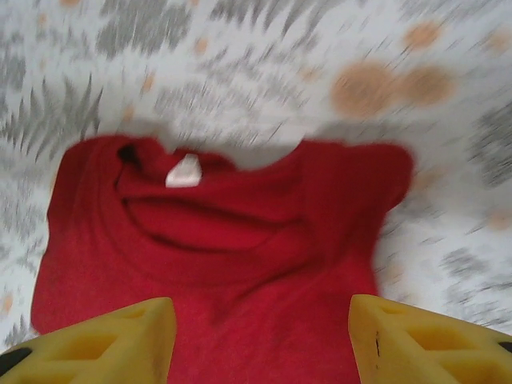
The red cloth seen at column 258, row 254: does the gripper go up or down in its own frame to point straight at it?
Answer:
down
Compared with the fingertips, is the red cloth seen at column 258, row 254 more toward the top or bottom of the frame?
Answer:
top
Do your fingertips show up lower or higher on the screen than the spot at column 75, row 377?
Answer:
higher
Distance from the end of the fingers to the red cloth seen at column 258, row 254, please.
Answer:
3.5 inches
